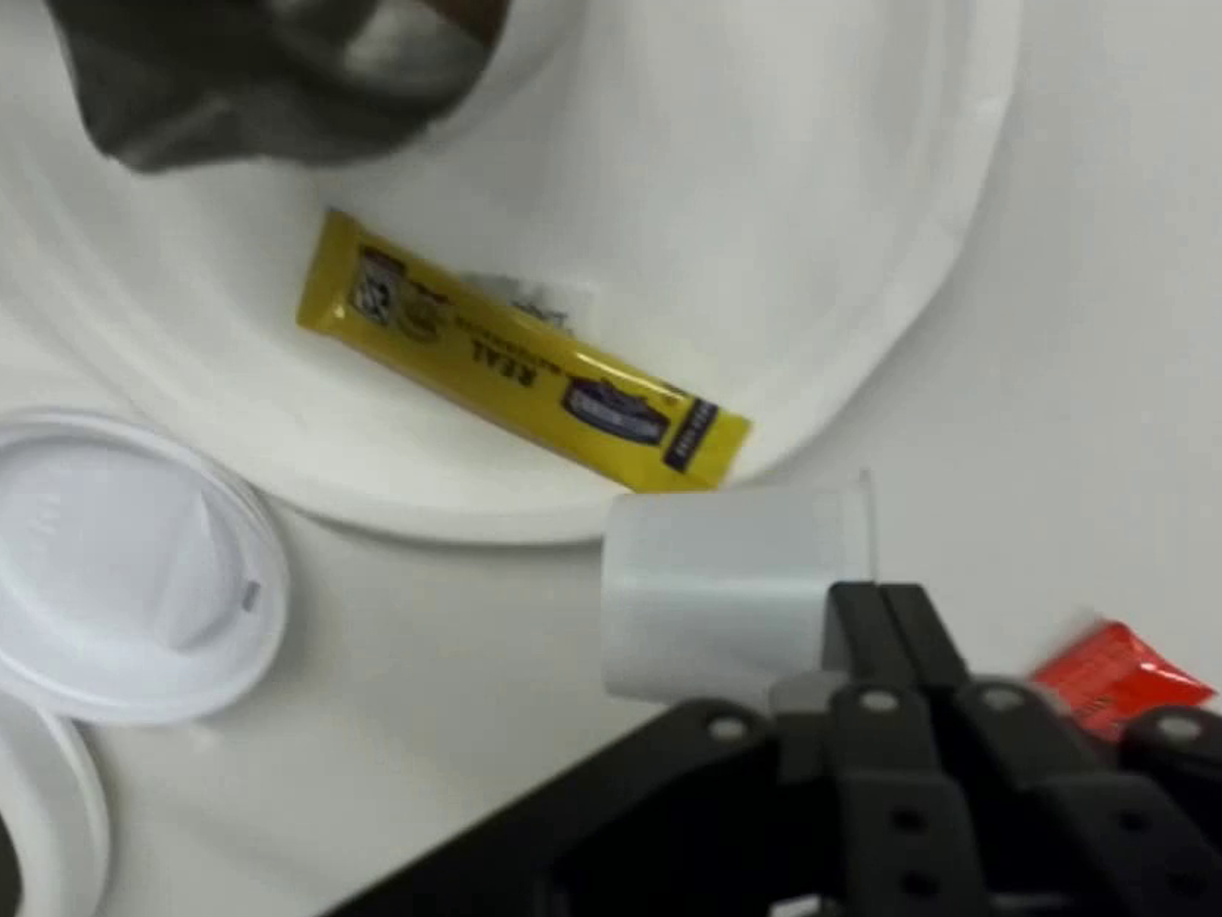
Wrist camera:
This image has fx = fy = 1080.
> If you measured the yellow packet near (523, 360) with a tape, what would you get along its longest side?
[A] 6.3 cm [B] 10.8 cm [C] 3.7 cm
B
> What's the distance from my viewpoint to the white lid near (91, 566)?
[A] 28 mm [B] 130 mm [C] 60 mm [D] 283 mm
D
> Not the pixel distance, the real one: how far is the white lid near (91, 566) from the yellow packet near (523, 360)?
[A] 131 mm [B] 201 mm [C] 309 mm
A
